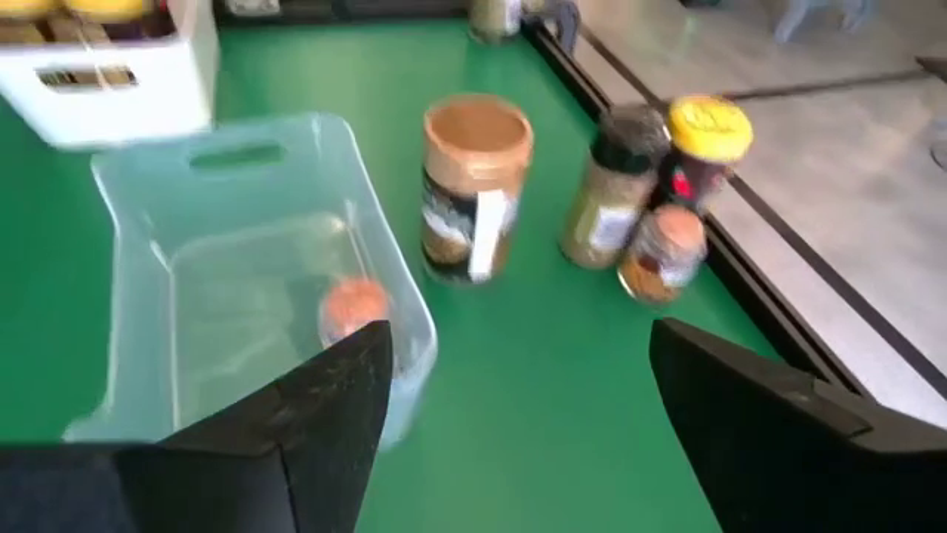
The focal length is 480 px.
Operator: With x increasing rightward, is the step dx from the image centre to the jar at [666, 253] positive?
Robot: Yes.
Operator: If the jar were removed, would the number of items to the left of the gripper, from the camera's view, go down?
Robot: No.
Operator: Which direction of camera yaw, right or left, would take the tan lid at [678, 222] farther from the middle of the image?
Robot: Left.
